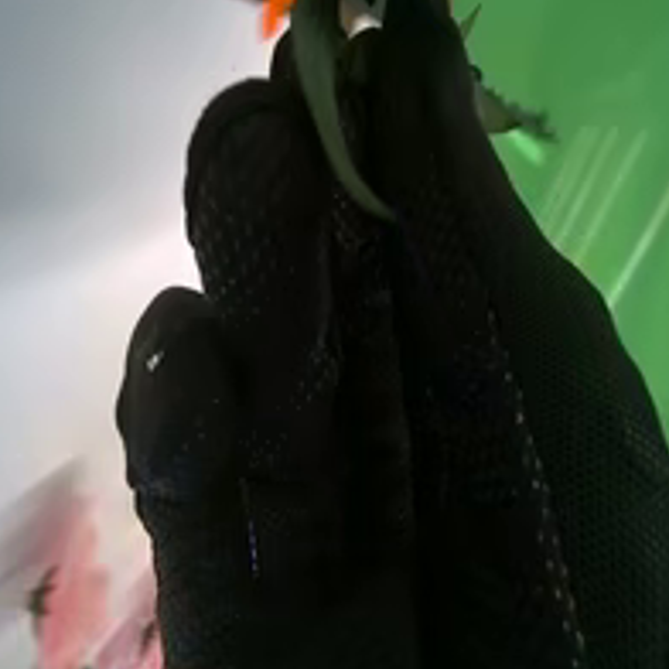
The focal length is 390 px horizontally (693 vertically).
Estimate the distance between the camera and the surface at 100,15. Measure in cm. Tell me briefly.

The surface at 100,15 is at a depth of 10.3 cm.

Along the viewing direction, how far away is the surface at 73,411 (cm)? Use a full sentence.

The estimated depth of the surface at 73,411 from the camera is 14.9 cm.

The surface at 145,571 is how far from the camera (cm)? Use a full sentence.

Measured from the camera, the surface at 145,571 is 25.1 cm away.

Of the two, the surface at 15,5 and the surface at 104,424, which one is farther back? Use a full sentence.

Of the surface at 15,5 and the surface at 104,424, the camera is farther from the surface at 104,424.

